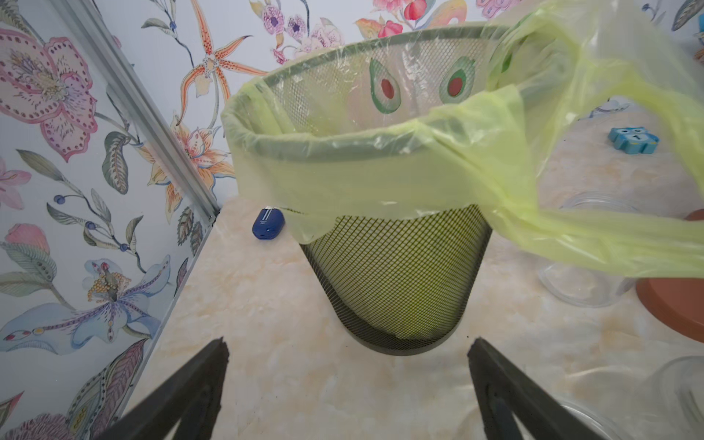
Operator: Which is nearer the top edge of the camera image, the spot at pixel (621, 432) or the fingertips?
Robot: the fingertips
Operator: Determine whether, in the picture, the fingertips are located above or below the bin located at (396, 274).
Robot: below
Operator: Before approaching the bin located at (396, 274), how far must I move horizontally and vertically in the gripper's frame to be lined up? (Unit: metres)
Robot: 0.036 metres to the right / 0.035 metres down
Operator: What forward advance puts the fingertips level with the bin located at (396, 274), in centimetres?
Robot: 8.7 centimetres
